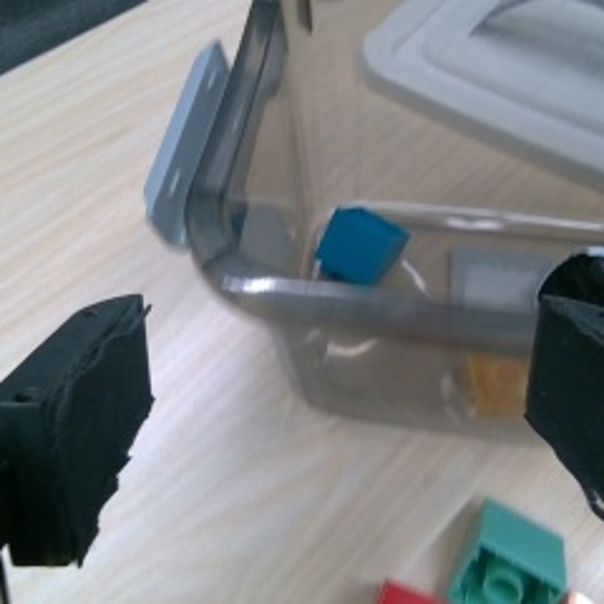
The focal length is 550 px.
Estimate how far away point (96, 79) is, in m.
0.385
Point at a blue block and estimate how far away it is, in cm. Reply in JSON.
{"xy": [363, 242], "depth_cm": 26.5}
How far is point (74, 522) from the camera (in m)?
0.071
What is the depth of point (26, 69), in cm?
39.5
